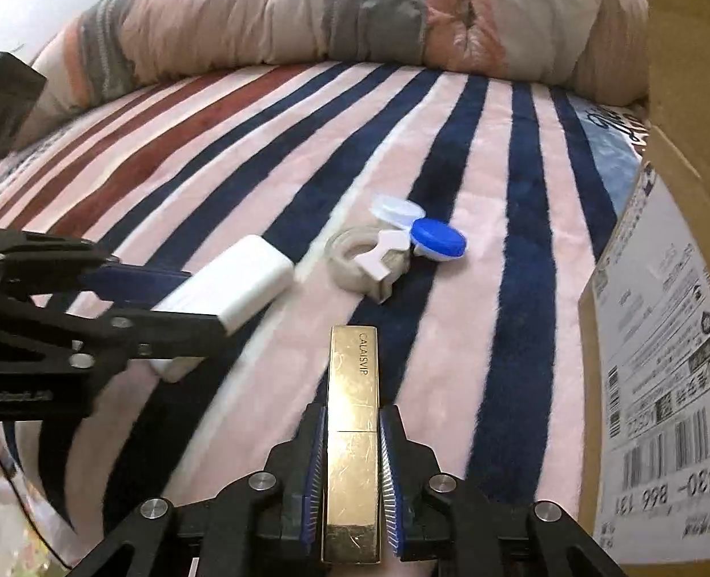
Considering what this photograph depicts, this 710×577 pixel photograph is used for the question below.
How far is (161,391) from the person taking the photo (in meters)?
0.140

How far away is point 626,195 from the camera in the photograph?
23.5cm

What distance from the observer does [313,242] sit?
7.83 inches

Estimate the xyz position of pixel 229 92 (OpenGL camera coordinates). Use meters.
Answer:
(-0.179, 0.295, -0.438)

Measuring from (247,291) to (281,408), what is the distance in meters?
0.055

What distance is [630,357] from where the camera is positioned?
0.313 ft

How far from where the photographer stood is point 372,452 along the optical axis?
106mm

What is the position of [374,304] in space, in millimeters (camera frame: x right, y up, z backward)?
(10, -7, -168)

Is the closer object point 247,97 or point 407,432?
point 407,432

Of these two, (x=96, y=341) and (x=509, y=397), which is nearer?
(x=96, y=341)

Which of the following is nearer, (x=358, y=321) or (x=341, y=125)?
(x=358, y=321)

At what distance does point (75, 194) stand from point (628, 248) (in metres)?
0.455

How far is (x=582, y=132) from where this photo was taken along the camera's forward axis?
32.3cm

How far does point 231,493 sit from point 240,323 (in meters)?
0.095

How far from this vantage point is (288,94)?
15.76 inches

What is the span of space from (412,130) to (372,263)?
19.4 centimetres

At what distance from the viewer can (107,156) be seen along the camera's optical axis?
13.16 inches

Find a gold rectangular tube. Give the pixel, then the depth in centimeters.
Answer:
[353, 440], 10.8 centimeters
